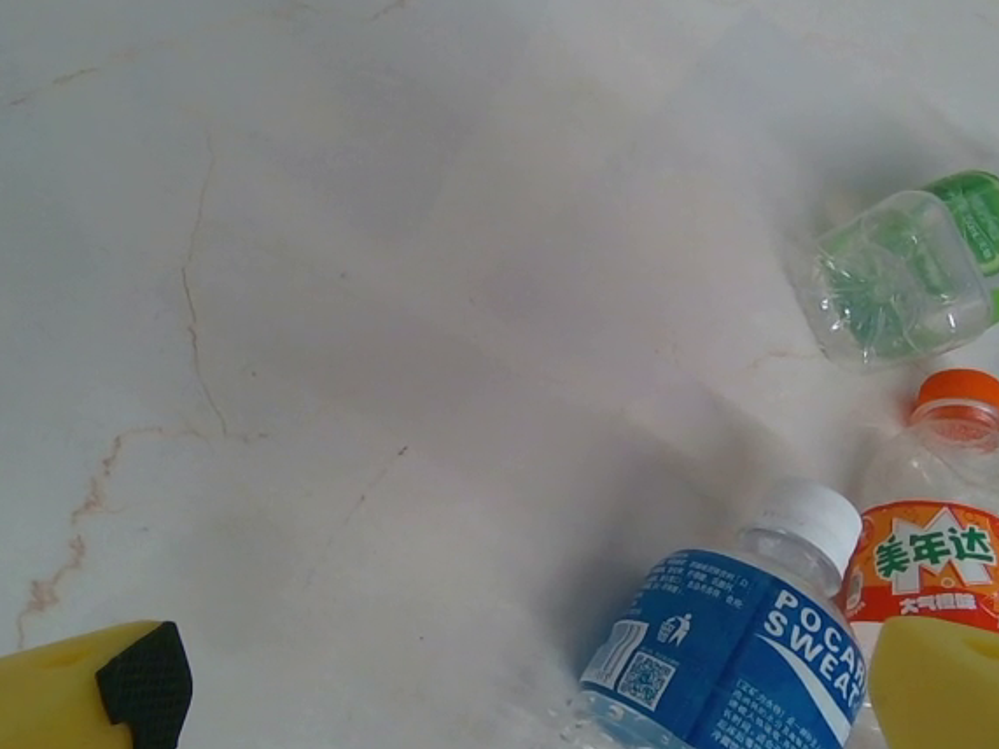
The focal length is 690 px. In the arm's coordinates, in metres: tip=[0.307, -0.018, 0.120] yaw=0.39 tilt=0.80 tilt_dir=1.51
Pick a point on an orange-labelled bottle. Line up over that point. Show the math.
Orange-labelled bottle: pixel (943, 539)
Where the gripper would land: (369, 617)
Error right in the image ≈ 0.171 m
Error up in the image ≈ 0.019 m
Image right, in the arm's axes = (cos(yaw), sin(yaw)) = (cos(0.39), sin(0.39)) = (0.925, 0.380)
Image up, in the arm's axes = (-sin(yaw), cos(yaw)) = (-0.380, 0.925)
Move = error right · image right + error up · image up = 0.171 · (0.925, 0.380) + 0.019 · (-0.380, 0.925) = (0.151, 0.083) m
Target = tip + move = (0.307, -0.018) + (0.151, 0.083) = (0.458, 0.065) m
Length of the move = √(0.151² + 0.083²) = 0.172 m
Lined up before moving (within 0.02 m)? 0.172 ≥ 0.02, so no
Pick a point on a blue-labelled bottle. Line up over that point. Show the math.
Blue-labelled bottle: pixel (725, 679)
Where the gripper would land: (369, 617)
Error right in the image ≈ 0.071 m
Error up in the image ≈ -0.013 m
Image right, in the arm's axes = (cos(yaw), sin(yaw)) = (cos(0.39), sin(0.39)) = (0.925, 0.380)
Image up, in the arm's axes = (-sin(yaw), cos(yaw)) = (-0.380, 0.925)
Move = error right · image right + error up · image up = 0.071 · (0.925, 0.380) + (-0.013) · (-0.380, 0.925) = (0.071, 0.015) m
Target = tip + move = (0.307, -0.018) + (0.071, 0.015) = (0.378, -0.003) m
Length of the move = √(0.071² + 0.015²) = 0.073 m
Lined up before moving (within 0.02 m)? 0.073 ≥ 0.02, so no
